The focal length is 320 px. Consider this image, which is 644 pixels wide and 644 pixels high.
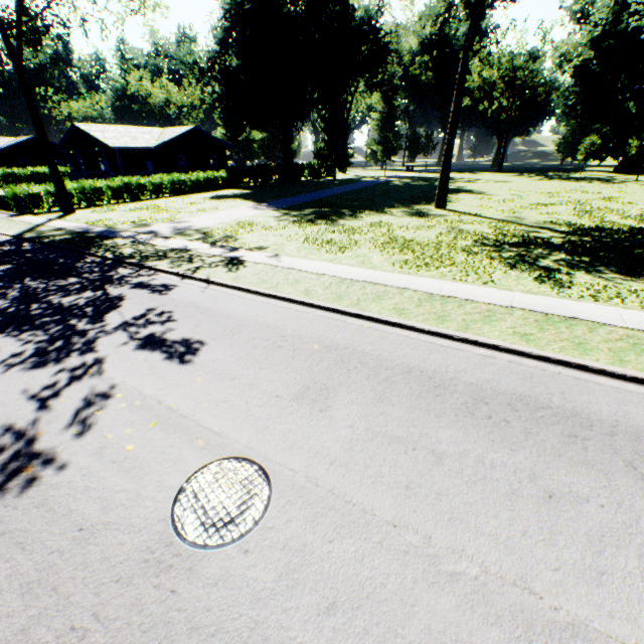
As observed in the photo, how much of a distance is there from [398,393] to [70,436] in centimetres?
503

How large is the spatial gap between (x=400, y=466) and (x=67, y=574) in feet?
12.1

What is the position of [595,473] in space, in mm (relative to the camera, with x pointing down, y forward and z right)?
(1890, 4020, 3410)

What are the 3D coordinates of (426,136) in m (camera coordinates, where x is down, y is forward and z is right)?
(-40.00, 69.38, 22.44)

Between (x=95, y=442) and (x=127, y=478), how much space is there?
98cm

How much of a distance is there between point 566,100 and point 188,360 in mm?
75017

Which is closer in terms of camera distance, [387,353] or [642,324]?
[387,353]

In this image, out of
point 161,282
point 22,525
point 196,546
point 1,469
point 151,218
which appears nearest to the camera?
point 196,546

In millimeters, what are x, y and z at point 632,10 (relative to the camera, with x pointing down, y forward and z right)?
(-38053, 39344, 37930)

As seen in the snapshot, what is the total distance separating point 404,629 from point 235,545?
173 centimetres

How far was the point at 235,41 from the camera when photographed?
104 feet

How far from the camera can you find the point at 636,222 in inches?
680

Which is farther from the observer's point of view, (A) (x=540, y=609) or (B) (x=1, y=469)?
(B) (x=1, y=469)

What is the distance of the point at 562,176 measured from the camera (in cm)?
4650

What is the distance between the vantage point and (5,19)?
18172mm

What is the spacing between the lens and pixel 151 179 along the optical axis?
30.6 meters

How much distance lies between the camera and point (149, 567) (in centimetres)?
319

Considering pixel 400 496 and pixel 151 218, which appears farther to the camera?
pixel 151 218

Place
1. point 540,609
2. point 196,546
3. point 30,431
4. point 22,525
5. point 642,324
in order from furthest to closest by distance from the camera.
point 642,324 → point 30,431 → point 22,525 → point 196,546 → point 540,609

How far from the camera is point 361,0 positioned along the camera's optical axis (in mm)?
35188

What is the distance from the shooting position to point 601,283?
31.7 feet

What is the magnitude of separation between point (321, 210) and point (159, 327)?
688 inches

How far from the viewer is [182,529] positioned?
350 cm
